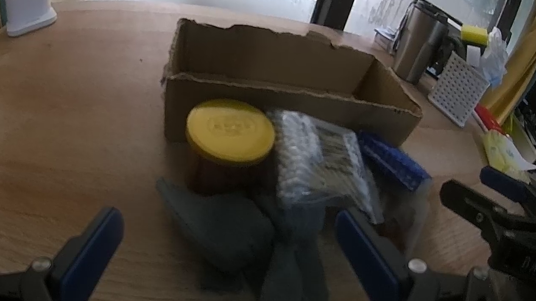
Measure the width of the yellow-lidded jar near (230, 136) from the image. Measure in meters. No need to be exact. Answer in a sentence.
The yellow-lidded jar near (230, 136) has a width of 0.05 meters.
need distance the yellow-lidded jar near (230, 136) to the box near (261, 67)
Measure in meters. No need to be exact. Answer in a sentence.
The estimated distance from the box near (261, 67) to the yellow-lidded jar near (230, 136) is 0.18 meters.
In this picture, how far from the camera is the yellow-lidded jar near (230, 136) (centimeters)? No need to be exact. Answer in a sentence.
From the viewpoint of this photo, the yellow-lidded jar near (230, 136) is 16 centimeters away.
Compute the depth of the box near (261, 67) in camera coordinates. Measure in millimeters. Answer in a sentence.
In this image, the depth of the box near (261, 67) is roughly 312 millimeters.
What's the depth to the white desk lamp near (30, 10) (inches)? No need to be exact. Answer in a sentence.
The white desk lamp near (30, 10) sits 13 inches from the camera.
